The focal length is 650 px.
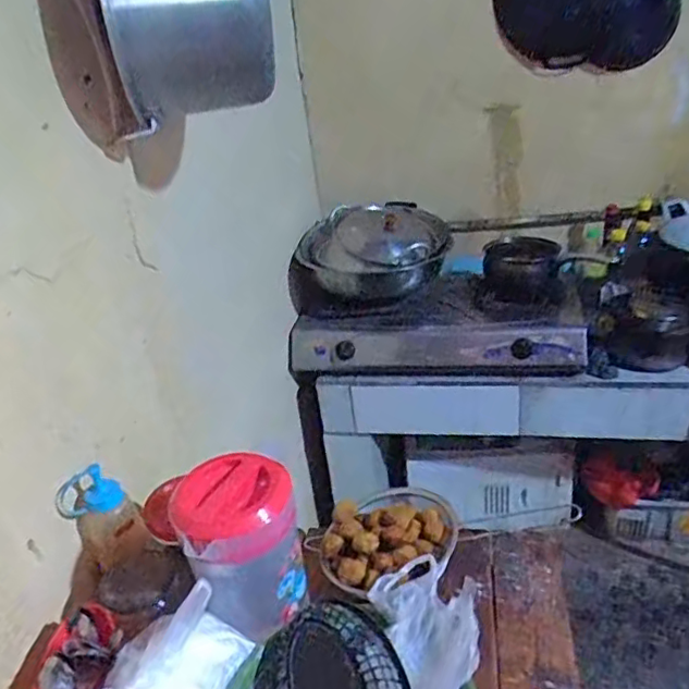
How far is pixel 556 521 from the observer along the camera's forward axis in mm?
1852

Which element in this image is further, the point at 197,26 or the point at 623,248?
the point at 623,248

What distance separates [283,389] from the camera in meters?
1.68

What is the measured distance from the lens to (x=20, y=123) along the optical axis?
0.78m

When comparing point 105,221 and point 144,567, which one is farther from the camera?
point 105,221

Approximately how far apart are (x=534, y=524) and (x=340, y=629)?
1364 millimetres

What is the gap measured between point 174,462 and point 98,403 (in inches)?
7.47

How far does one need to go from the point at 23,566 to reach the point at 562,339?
1.20 meters

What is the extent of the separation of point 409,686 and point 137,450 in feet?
1.70

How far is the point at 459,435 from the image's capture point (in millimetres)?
1675

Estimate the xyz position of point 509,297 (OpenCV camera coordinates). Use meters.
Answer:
(0.425, -0.120, 1.668)

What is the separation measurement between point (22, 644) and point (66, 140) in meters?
0.61

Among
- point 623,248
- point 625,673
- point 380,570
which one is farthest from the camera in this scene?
point 623,248

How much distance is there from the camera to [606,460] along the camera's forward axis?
5.408ft

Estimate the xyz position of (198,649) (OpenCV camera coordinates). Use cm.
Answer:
(-14.4, 30.1, 64.2)

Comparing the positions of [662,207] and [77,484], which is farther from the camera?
[662,207]

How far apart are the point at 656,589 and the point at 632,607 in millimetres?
92

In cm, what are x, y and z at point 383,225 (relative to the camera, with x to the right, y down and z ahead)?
(10.7, -32.5, 178.2)

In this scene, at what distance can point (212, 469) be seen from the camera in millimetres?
708

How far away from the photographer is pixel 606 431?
1559 mm

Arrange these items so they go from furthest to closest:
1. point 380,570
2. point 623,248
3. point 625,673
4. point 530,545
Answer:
1. point 623,248
2. point 625,673
3. point 530,545
4. point 380,570

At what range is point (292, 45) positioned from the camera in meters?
2.13

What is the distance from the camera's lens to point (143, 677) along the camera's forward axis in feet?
1.96
